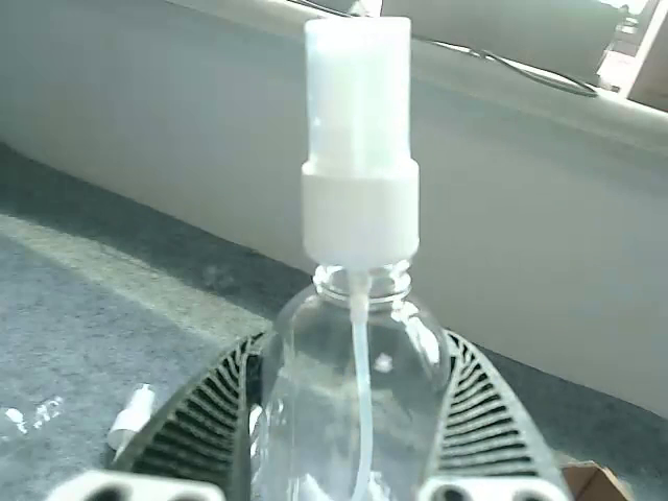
Q1. Camera distance of the point at (x=115, y=37)? Round it. Tell me briefly.
A1. Around 52cm.

Q2. Distance from camera to the pale wall near (x=543, y=230): does it exceed 35cm? (yes/no)
A2. Yes.

Q3. Pick the farther one: the point at (x=94, y=376) or the point at (x=523, y=299). Tell me briefly.
A3. The point at (x=523, y=299) is the farther one.

Q4. depth from camera for the point at (x=135, y=45)
Round it. Tell me briefly.
A4. The depth is 52cm.

Q5. Estimate the real-world distance between the point at (x=135, y=45) and the pale wall near (x=543, y=230). Round it. Tell me briefly.
A5. I'd say 47cm.

Q6. Could you estimate how far the point at (x=48, y=443) is from the camera? Round it. Tell me briefly.
A6. The depth is 29cm.

